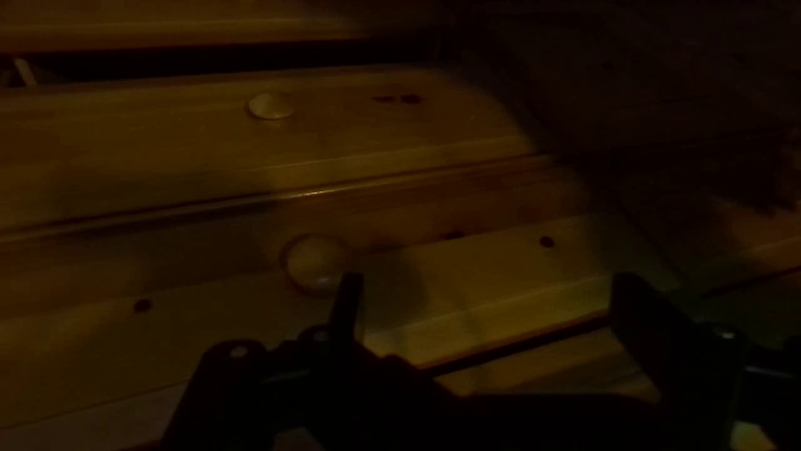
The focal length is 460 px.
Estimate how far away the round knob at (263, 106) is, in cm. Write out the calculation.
Actual span: about 4.1 cm
Endpoints: (248, 110), (289, 102)
Span in the image = sqrt((289 - 248)^2 + (110 - 102)^2) = 42 px
Depth = focal length * actual span / span in the image = 460 * 4.1 / 42 = 44.9 cm
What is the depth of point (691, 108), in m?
0.545
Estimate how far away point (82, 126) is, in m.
0.411
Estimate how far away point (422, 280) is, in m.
0.316
